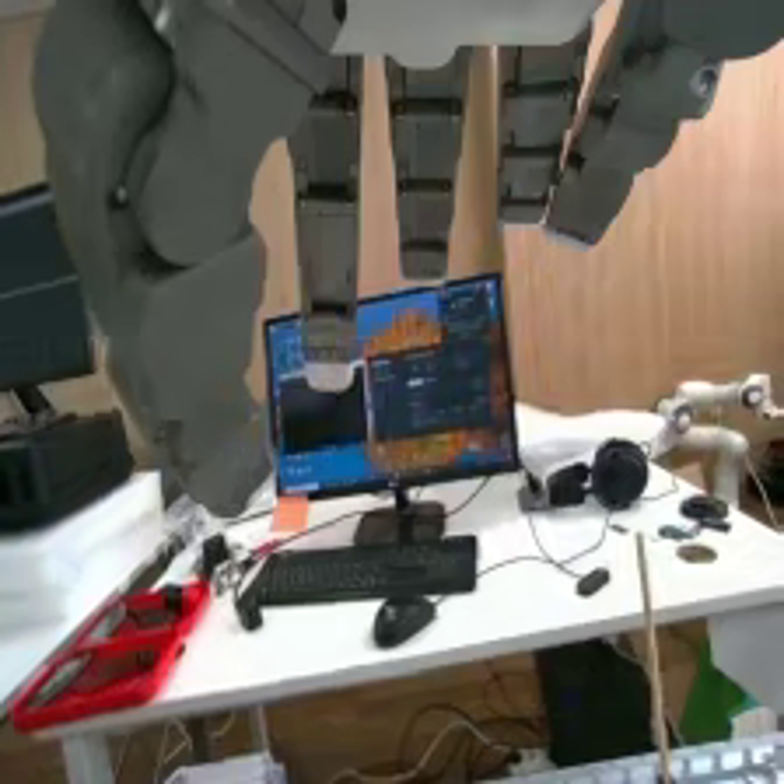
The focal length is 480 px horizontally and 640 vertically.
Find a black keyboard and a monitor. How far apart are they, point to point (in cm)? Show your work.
Black keyboard: at (446, 565), depth ≈ 86.4 cm
Monitor: at (428, 397), depth ≈ 103.5 cm
Offset in the image plane ≈ 22.7 cm
Depth offset = 103.5 − 86.4 = 17.1 cm
Distance = √(offset in the image plane² + depth offset²) = √(22.7² + 17.1²) = 28.4 cm
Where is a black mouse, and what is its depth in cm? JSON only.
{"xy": [400, 617], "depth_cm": 71.8}
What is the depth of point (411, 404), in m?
1.04
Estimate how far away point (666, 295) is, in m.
2.54
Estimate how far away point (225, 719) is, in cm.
175.8
